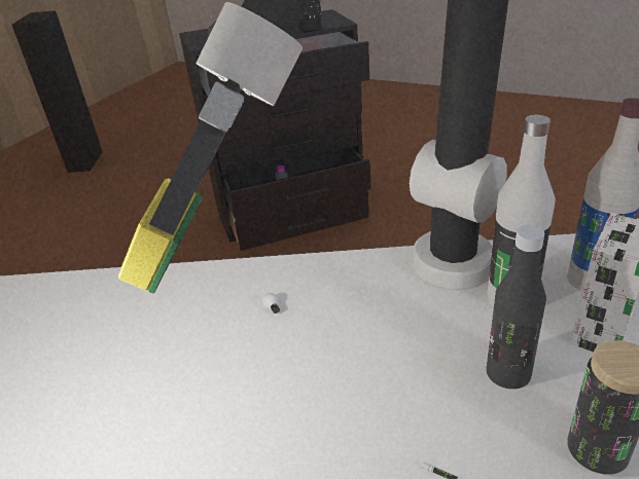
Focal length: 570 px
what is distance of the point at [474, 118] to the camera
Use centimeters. 78.2 cm.
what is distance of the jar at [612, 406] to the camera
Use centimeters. 56.9 cm.
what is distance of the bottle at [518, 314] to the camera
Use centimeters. 66.9 cm.
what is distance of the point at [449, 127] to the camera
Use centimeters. 80.1 cm.
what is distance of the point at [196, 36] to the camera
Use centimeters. 205.3 cm.
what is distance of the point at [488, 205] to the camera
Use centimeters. 85.3 cm.
